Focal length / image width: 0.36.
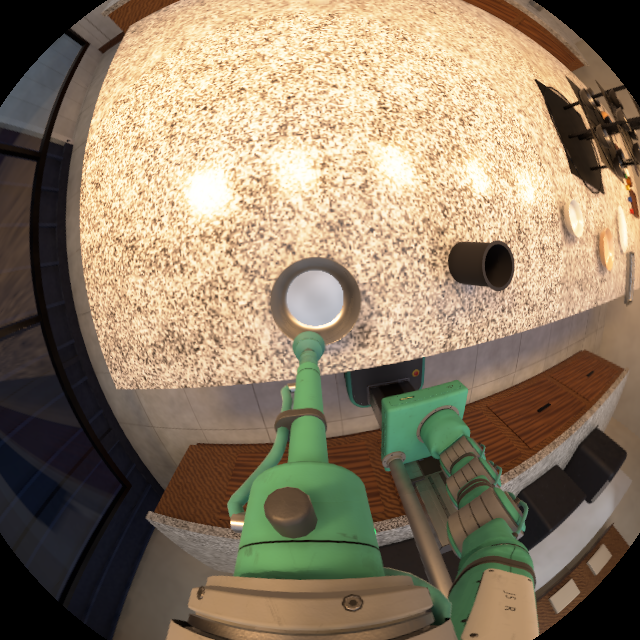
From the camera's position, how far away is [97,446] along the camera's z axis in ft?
2.22

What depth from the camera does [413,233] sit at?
1.573 feet

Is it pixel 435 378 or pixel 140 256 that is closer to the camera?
pixel 140 256

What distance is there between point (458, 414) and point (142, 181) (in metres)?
1.22

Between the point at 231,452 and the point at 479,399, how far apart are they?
2.25 metres

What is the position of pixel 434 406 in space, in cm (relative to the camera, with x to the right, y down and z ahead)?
(37.2, 28.1, 65.3)

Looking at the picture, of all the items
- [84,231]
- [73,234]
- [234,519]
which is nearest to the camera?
[234,519]

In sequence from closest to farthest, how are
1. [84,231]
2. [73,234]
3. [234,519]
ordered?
[234,519], [84,231], [73,234]

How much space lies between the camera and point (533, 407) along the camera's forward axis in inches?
51.84

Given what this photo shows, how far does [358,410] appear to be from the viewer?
65.51 inches

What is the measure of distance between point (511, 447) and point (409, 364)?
1076 millimetres

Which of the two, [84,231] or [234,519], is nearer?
[234,519]

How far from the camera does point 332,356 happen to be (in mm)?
545

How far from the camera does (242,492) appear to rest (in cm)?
7.1

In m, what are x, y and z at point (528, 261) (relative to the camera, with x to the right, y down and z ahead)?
(0.655, -0.184, 0.503)

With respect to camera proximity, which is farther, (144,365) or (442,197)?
(144,365)

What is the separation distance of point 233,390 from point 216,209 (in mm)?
1429

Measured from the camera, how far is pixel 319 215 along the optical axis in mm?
463

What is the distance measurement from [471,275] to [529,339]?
2113 millimetres

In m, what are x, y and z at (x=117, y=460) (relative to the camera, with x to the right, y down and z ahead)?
(-2.201, 1.527, 1.489)

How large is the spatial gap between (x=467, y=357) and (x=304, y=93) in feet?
6.38

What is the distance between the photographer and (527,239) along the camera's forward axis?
0.48 m

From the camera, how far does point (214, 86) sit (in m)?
0.35
